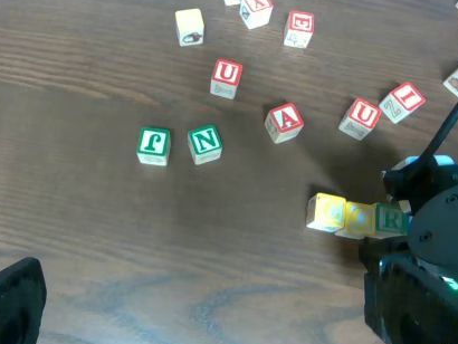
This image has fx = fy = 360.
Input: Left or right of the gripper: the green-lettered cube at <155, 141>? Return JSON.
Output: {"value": "left"}
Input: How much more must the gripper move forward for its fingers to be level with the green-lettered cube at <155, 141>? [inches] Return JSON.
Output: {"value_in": 10.6}
